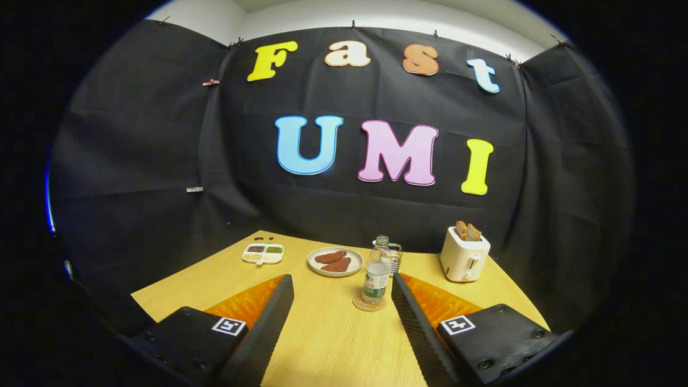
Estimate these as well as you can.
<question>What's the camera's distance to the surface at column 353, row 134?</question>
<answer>Estimated at 82.5 centimetres.</answer>
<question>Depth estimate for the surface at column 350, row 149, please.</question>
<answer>83.3 centimetres.</answer>
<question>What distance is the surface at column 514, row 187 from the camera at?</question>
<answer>Somewhere near 79.8 centimetres.</answer>
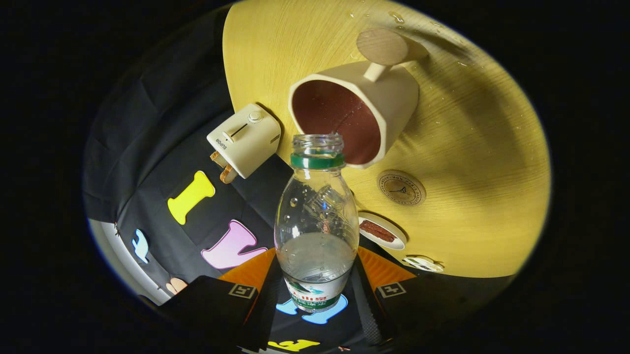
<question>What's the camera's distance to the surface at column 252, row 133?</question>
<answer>Estimated at 31.2 centimetres.</answer>
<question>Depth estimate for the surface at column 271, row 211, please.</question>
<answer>58.8 centimetres.</answer>
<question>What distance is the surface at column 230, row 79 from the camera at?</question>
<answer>Somewhere near 29.5 centimetres.</answer>
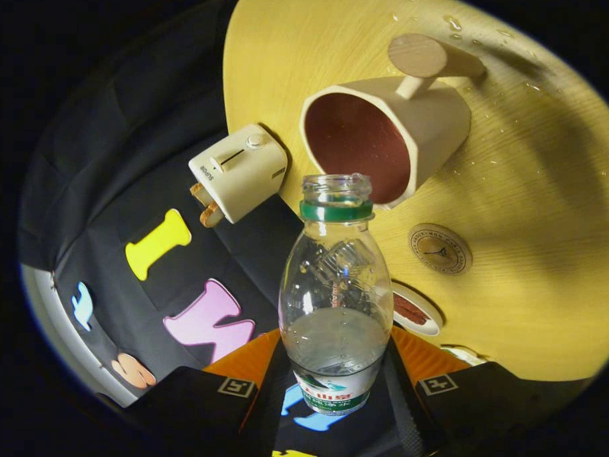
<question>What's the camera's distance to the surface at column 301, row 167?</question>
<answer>Estimated at 38.3 centimetres.</answer>
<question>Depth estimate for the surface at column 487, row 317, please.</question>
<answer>22.3 centimetres.</answer>
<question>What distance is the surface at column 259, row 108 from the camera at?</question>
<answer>Somewhere near 33.2 centimetres.</answer>
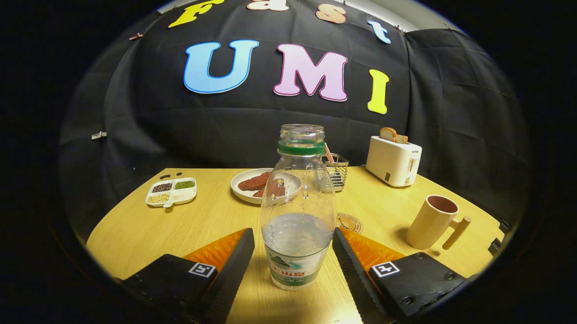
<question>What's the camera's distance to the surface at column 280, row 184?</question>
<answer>Estimated at 10.1 centimetres.</answer>
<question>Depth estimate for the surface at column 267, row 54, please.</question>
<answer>51.3 centimetres.</answer>
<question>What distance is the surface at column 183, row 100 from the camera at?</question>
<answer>Somewhere near 49.3 centimetres.</answer>
